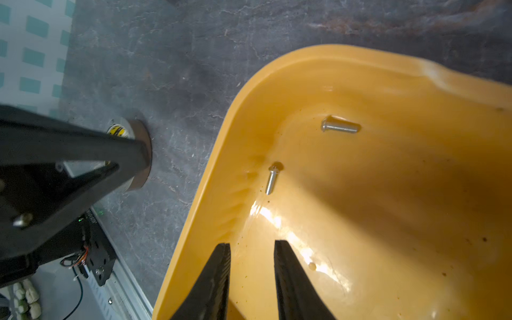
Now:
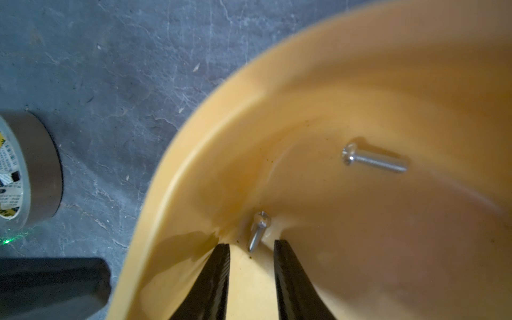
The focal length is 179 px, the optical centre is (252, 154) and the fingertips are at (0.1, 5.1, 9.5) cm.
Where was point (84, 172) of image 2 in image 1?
[165, 154]
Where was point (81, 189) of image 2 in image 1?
[162, 166]
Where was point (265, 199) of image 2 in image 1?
[276, 159]
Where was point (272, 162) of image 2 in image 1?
[281, 134]
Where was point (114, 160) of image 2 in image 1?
[185, 144]
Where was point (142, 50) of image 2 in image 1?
[208, 77]
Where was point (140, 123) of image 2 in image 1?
[204, 120]
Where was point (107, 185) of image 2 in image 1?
[179, 162]
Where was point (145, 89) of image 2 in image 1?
[208, 99]
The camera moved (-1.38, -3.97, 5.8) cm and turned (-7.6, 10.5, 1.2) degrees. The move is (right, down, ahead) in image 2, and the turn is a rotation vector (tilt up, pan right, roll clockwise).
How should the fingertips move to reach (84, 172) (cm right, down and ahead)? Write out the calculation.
In image 1: (165, 154)
Lens distortion: small
With the camera's turn undone = (165, 154) rotated by (7.6, -10.5, -1.2) degrees = (119, 131)
Shift in y = 131 - 172 = -41 px
Pixels from centre = 131 - 154 = -23 px
Depth = (focal length * move down - pixels from centre * move ahead) / shift = (179 * (-3.97) - (-23) * 5.8) / (-41) = (-710.63 - (-133.4)) / (-41) = -577.23 / (-41) = 14.1 cm
Right of the camera = (x - centre x) * depth / focal length = (84 - 252) * 14.1 / 179 = -13.2 cm
Down from the camera = (y - centre y) * depth / focal length = (172 - 154) * 14.1 / 179 = 1.4 cm
From the fingertips = (right, down, depth) - fingertips = (-13.2, 1.4, 14.1) - (0.1, 5.1, 9.5) = (-13.3, -3.7, 4.6) cm
If I closed now, would that point be between the fingertips? no
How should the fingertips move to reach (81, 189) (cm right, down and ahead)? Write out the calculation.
In image 1: (162, 166)
Lens distortion: small
With the camera's turn undone = (162, 166) rotated by (7.6, -10.5, -1.2) degrees = (116, 145)
Shift in y = 145 - 189 = -44 px
Pixels from centre = 145 - 154 = -9 px
Depth = (focal length * move down - pixels from centre * move ahead) / shift = (179 * (-3.97) - (-9) * 5.8) / (-44) = (-710.63 - (-52.2)) / (-44) = -658.43 / (-44) = 15.0 cm
Right of the camera ≈ -14.3 cm
Down from the camera ≈ 2.7 cm
From the fingertips = (right, down, depth) - fingertips = (-14.3, 2.7, 15.0) - (0.1, 5.1, 9.5) = (-14.4, -2.4, 5.5) cm
If I closed now, would that point be between the fingertips? no
